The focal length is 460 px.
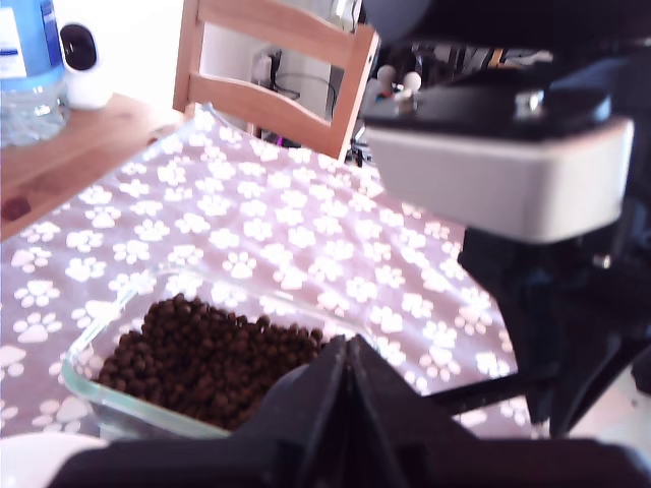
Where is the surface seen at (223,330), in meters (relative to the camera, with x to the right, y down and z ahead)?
(-0.082, 0.061, 0.346)

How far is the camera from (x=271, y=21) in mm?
704

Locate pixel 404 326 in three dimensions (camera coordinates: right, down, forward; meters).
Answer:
(0.067, 0.072, 0.430)

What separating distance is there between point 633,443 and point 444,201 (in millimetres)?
354

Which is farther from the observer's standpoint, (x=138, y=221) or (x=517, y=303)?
(x=138, y=221)

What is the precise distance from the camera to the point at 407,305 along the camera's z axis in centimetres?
45.3

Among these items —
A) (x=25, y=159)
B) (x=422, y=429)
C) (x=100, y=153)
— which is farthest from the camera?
(x=100, y=153)

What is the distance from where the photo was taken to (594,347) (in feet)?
0.535

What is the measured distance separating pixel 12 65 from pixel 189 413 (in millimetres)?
441

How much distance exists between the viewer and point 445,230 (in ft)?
1.874

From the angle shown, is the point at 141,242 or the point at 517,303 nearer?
the point at 517,303

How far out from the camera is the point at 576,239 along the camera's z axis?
0.524ft

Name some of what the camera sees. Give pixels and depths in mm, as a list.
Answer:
- cat food [208,359]: 337 mm

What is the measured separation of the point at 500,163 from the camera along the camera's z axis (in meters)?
0.097

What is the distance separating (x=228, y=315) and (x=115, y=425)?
10.3 centimetres

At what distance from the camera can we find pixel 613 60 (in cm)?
13.4

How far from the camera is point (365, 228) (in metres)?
0.547

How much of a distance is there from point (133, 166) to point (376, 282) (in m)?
0.326
